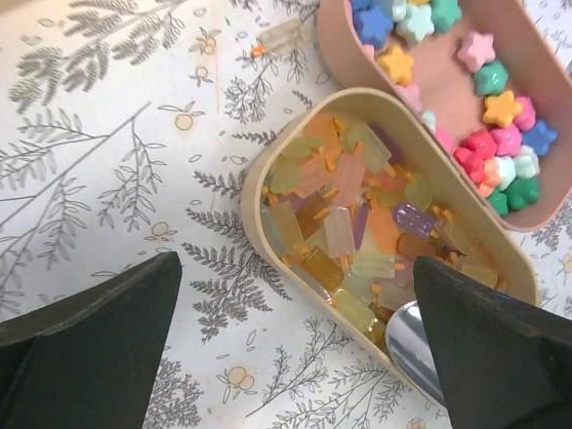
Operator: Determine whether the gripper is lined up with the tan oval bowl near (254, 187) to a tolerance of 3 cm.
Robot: Yes.
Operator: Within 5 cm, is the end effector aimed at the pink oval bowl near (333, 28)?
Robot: Yes.
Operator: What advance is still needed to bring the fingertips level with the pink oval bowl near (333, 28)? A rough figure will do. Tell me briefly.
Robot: Roughly 12 cm.
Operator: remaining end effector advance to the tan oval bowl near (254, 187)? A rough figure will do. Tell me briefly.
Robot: Approximately 4 cm.
